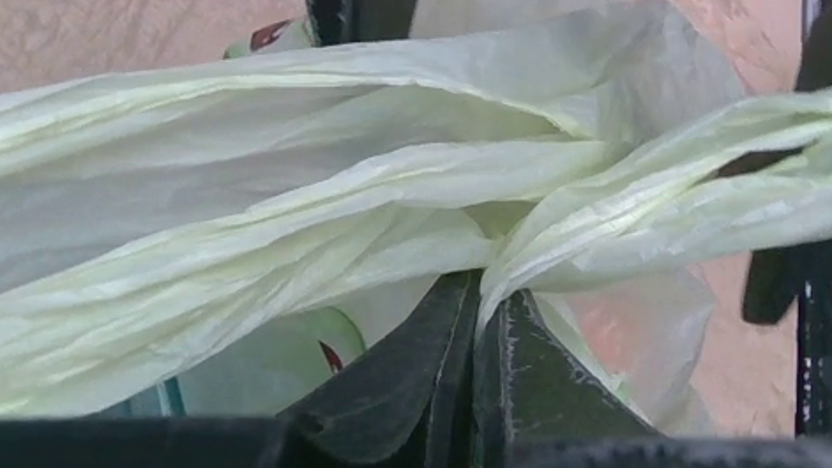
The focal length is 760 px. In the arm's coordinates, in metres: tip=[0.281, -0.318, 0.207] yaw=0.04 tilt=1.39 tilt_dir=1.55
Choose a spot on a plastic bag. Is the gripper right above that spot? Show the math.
Plastic bag: pixel (39, 241)
Spot straight below the gripper: (486, 279)
Offset right in the picture ≈ -0.078 m
Offset up in the picture ≈ -0.003 m
Picture right, in the arm's axes = (cos(yaw), sin(yaw)) = (cos(0.04), sin(0.04)) = (0.999, 0.040)
Picture up, in the arm's axes = (-sin(yaw), cos(yaw)) = (-0.040, 0.999)
Move = offset right × picture right + offset up × picture up = -0.078 × (0.999, 0.040) + (-0.003) × (-0.040, 0.999) = (-0.078, -0.006) m
Target = tip + move = (0.281, -0.318) + (-0.078, -0.006) = (0.203, -0.324) m
Distance to move = √((-0.078)² + (-0.006)²) = 0.078 m
Lined up (within 0.02 m)? 0.078 ≥ 0.02, so no
